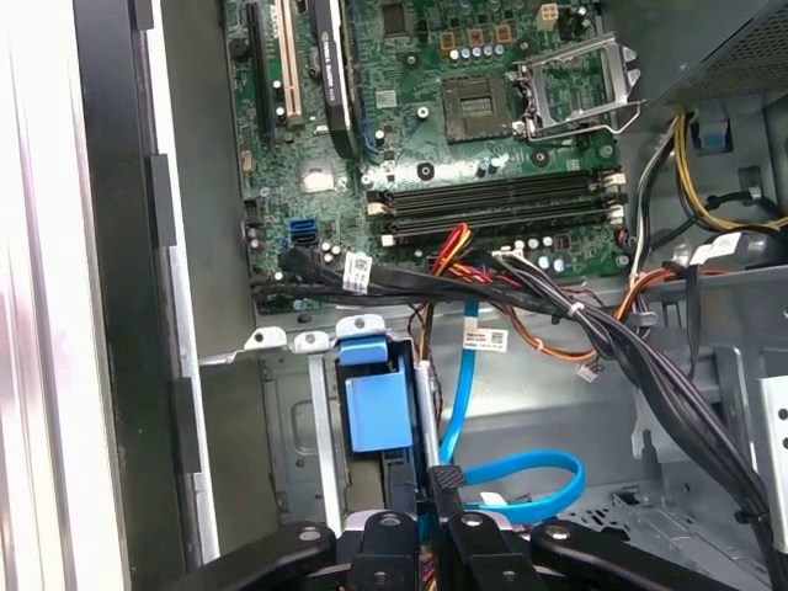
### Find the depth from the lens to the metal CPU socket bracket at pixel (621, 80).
about 29.2 cm

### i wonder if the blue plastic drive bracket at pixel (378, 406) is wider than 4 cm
nope

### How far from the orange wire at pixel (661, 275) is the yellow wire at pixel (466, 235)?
about 12.4 cm

